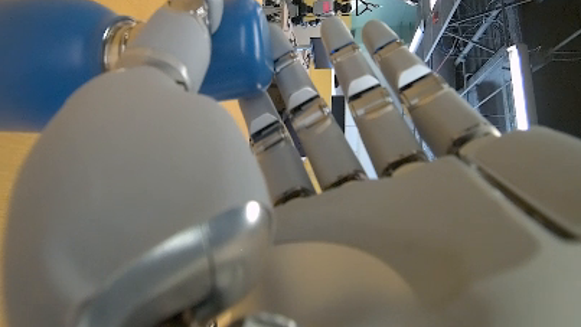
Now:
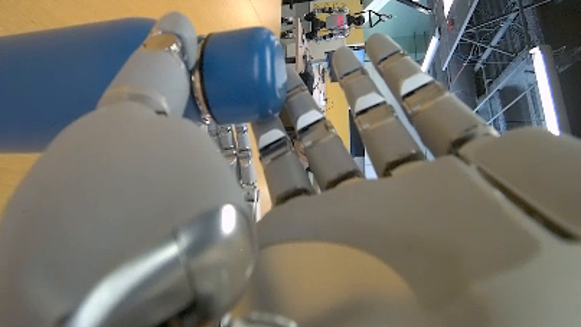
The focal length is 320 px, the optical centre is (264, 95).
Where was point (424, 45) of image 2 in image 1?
[409, 36]
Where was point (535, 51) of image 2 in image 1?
[512, 49]
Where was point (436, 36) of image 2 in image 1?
[420, 28]
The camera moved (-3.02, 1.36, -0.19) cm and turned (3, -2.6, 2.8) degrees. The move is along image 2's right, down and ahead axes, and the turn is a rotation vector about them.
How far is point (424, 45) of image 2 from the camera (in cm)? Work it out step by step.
In image 1: (409, 36)
Lens distortion: small
With the camera's turn undone = (409, 36) rotated by (-3, 2.6, -2.8) degrees = (423, 45)
Disparity in x = 423 − 424 = -1 px, too small to triangulate
Estimated depth ≈ 516.6 cm
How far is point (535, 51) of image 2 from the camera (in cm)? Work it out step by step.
In image 1: (512, 49)
Lens distortion: small
With the camera's turn undone = (512, 49) rotated by (-3, 2.6, -2.8) degrees = (532, 52)
Disparity in x = 532 − 535 = -3 px, too small to triangulate
Estimated depth ≈ 268.5 cm
